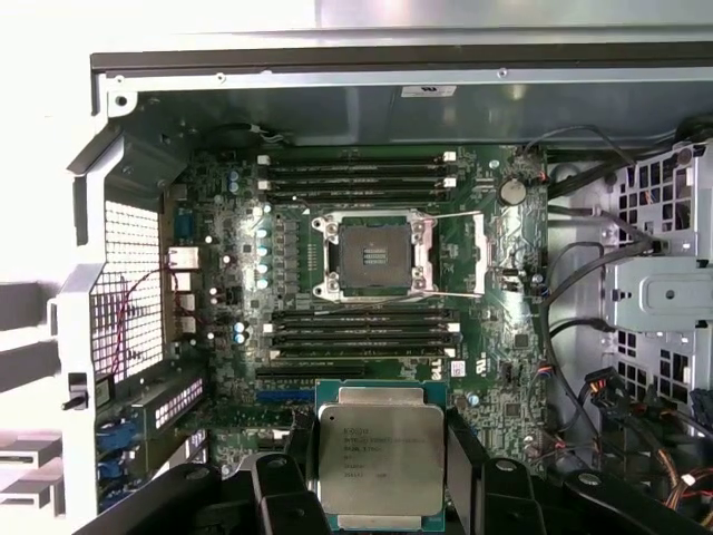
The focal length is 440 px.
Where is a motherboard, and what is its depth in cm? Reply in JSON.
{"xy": [328, 262], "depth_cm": 36.0}
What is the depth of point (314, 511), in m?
0.09
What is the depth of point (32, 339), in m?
0.38
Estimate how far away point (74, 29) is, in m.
0.38
